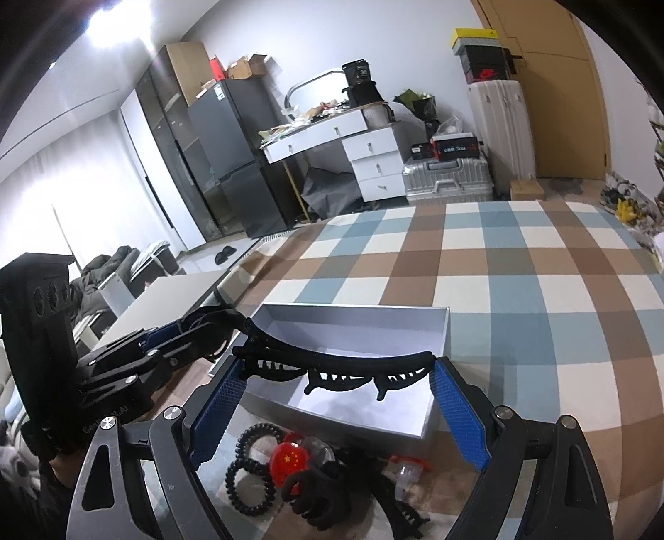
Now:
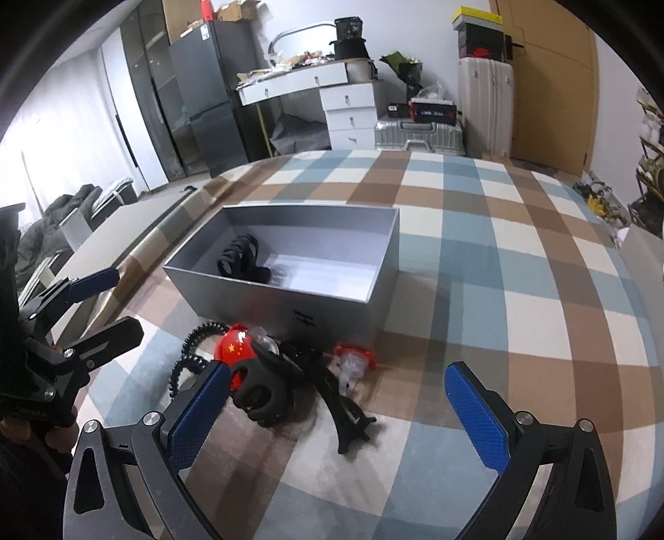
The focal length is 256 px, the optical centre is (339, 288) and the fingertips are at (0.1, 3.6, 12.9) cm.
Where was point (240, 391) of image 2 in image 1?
[298, 500]
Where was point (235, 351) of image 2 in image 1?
[291, 462]
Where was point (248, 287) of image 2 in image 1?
[303, 413]
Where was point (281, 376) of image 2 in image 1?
[337, 487]
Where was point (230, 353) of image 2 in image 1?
[286, 463]
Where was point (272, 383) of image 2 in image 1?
[329, 494]
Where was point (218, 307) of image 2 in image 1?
[270, 411]
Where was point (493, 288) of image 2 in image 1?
[545, 365]
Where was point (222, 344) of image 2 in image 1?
[277, 455]
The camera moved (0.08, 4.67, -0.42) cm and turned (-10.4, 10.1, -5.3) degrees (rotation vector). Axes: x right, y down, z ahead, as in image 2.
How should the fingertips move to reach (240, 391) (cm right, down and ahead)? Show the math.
In image 1: (298, 500)
Lens distortion: too large to triangulate
Depth by eye: about 13.7 cm
Right of the camera: about -6.0 cm
Down from the camera: about 6.2 cm
Offset = (right, down, depth) - fingertips = (-6.0, 6.2, 13.7) - (0.1, 3.6, 12.9) = (-6.1, 2.6, 0.8) cm
If I closed now, would that point be between the fingertips? no
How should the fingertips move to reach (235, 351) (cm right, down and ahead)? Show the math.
In image 1: (291, 462)
Lens distortion: too large to triangulate
Depth by eye: about 16.2 cm
Right of the camera: about -7.1 cm
Down from the camera: about 4.3 cm
Offset = (right, down, depth) - fingertips = (-7.1, 4.3, 16.2) - (0.1, 3.6, 12.9) = (-7.2, 0.7, 3.3) cm
If I closed now, would that point be between the fingertips? no
